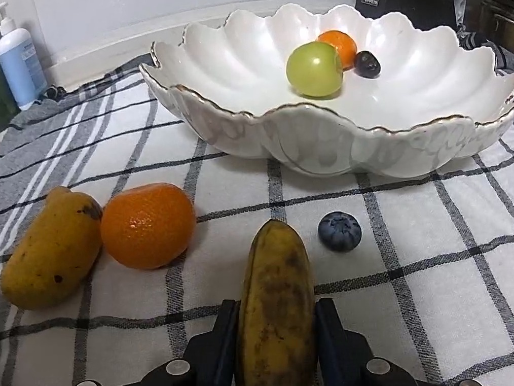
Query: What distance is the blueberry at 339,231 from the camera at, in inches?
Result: 5.8
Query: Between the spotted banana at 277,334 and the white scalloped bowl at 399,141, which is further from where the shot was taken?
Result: white scalloped bowl
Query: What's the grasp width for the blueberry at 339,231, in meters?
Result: 0.022
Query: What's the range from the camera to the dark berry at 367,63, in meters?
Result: 0.271
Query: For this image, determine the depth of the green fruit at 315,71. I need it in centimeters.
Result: 22.4
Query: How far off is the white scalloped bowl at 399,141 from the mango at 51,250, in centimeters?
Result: 16.7
